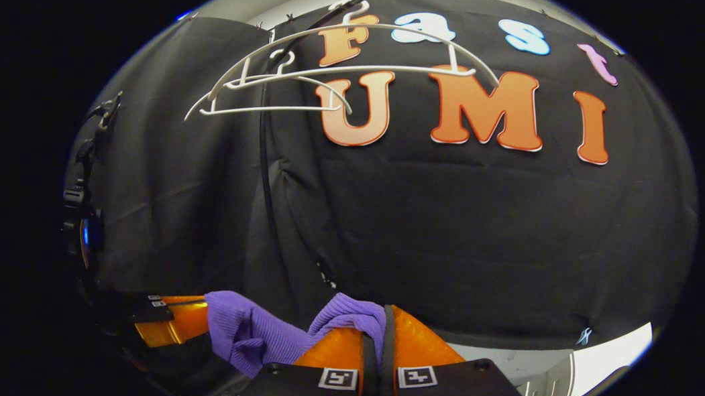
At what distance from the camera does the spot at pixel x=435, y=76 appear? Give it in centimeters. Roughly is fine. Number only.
58
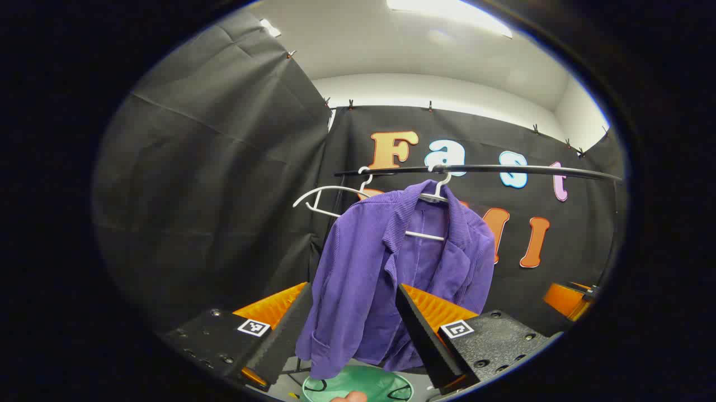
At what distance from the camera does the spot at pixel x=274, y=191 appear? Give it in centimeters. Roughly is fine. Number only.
75
